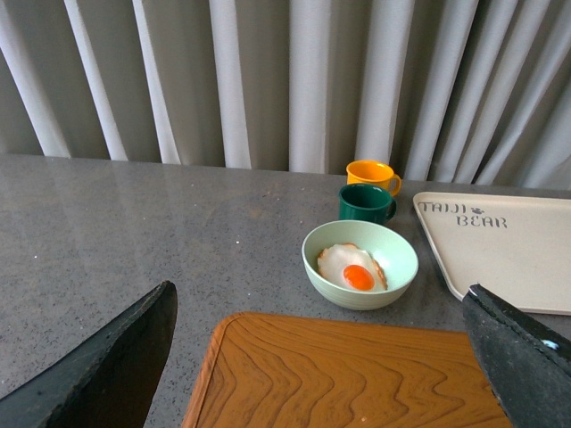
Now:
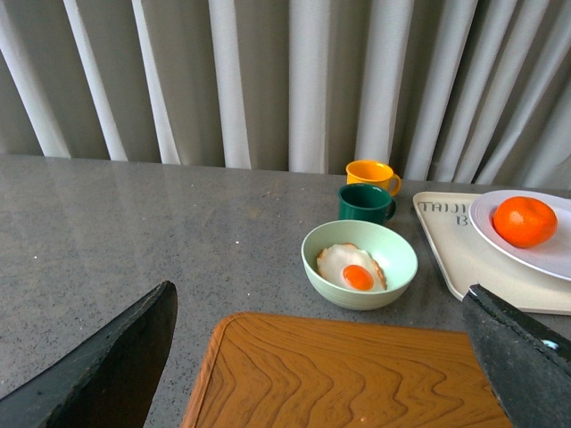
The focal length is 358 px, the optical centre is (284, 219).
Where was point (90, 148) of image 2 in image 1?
[90, 148]
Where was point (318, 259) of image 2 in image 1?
[319, 259]
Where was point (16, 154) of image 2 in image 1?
[16, 154]
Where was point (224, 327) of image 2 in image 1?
[224, 327]
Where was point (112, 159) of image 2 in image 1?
[113, 158]
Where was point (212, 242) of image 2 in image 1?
[213, 242]
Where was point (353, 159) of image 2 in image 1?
[354, 159]
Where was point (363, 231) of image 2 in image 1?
[364, 231]
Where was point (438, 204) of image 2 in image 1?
[438, 204]
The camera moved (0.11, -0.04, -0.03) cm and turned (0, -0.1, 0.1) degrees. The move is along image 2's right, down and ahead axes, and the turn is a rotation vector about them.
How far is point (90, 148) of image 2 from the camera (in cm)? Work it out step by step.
In image 1: (90, 148)
Lens distortion: small
With the camera's turn undone = (90, 148) rotated by (0, 0.1, -0.1) degrees = (91, 148)
Parallax in x = 91 - 90 = 1 px, too small to triangulate
Depth ≈ 77.2 cm
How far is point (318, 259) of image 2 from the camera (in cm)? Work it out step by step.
In image 1: (319, 259)
Lens distortion: small
With the camera's turn undone = (319, 259) rotated by (0, 0.1, -0.1) degrees = (320, 259)
Parallax in x = 320 - 318 = 2 px, too small to triangulate
Depth ≈ 42.3 cm
